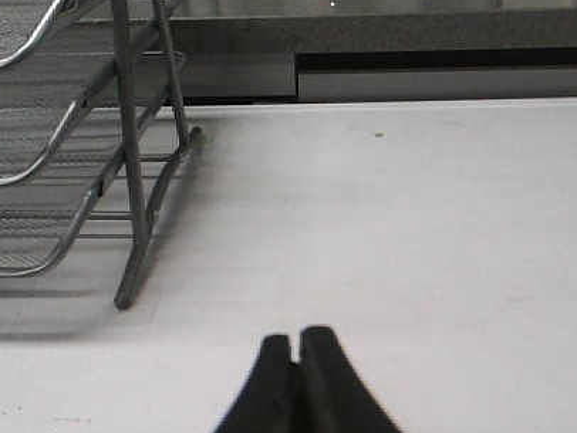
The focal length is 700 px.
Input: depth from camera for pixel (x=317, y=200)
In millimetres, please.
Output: 554 mm
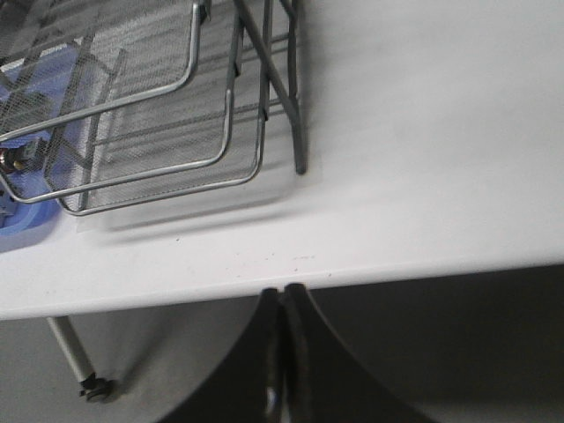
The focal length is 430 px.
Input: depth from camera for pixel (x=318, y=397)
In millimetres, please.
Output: 65 mm
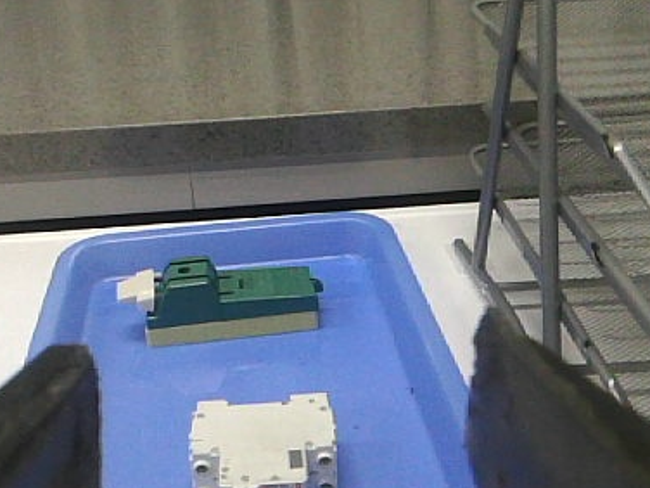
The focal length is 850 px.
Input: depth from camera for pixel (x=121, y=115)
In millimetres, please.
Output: 728 mm
